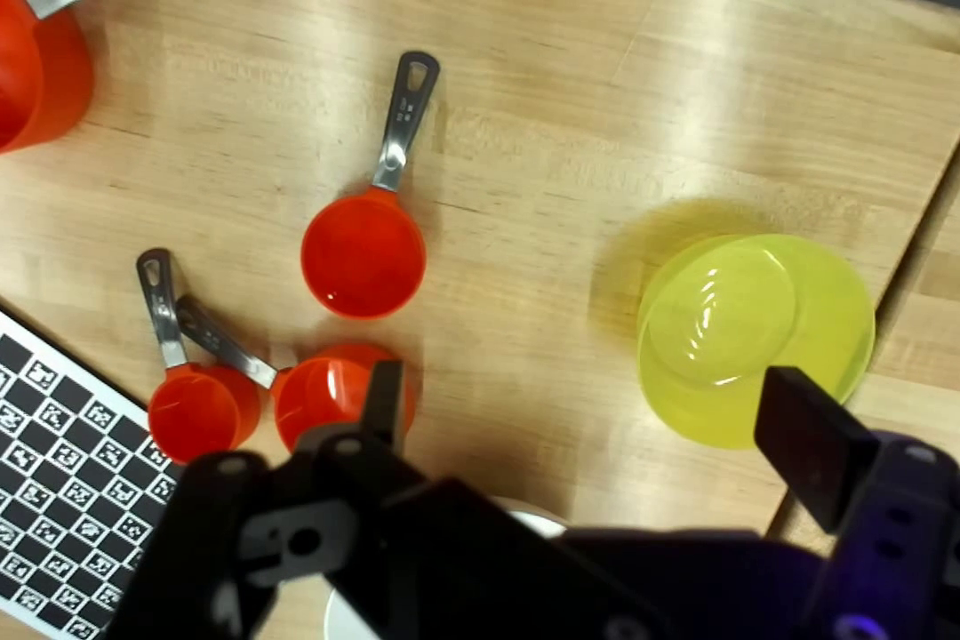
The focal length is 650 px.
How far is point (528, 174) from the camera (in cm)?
35.1
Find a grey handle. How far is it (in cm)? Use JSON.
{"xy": [156, 272], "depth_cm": 37.0}
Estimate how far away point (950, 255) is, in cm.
36.5
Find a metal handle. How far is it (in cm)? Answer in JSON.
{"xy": [416, 63], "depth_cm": 32.7}
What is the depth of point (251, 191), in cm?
35.5
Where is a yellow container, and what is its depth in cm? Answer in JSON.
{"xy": [756, 303], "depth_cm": 37.5}
